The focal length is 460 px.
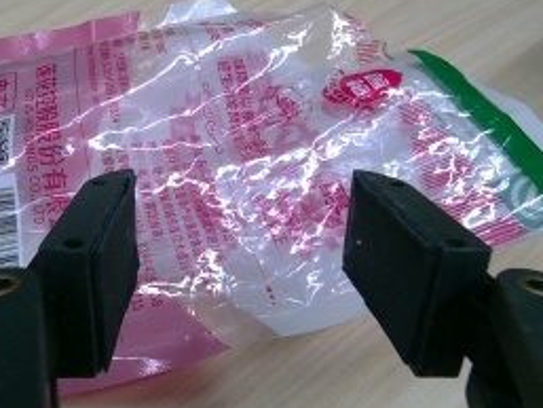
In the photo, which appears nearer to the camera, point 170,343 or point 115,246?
point 115,246

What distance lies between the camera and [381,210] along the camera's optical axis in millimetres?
93

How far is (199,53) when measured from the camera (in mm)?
165

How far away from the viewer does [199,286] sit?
133 mm

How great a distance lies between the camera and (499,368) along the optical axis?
0.237 ft

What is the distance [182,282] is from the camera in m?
0.133

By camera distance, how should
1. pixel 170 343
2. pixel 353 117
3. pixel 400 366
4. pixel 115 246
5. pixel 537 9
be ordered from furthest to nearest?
pixel 537 9 → pixel 353 117 → pixel 400 366 → pixel 170 343 → pixel 115 246

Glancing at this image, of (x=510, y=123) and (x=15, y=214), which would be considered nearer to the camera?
(x=15, y=214)

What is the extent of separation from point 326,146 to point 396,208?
0.075 metres

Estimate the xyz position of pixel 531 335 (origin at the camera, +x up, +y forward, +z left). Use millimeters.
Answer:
(-18, 66, -34)

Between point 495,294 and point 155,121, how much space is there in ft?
0.382

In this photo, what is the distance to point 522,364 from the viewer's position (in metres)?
0.064

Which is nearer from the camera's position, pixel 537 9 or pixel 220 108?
pixel 220 108

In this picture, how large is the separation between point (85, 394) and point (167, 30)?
0.132 m

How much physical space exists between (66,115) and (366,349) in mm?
126

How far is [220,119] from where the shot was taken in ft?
0.532

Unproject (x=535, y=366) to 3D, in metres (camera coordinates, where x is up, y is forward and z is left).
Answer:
(-0.020, 0.061, -0.032)

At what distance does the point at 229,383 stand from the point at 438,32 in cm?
20.9

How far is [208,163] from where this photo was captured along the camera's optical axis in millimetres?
154

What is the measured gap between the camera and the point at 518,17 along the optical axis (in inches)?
10.54

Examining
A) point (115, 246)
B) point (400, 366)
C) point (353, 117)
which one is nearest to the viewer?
point (115, 246)

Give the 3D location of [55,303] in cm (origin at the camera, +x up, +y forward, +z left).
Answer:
(-1.6, 7.1, 3.5)

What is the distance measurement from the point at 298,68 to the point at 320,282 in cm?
8.5
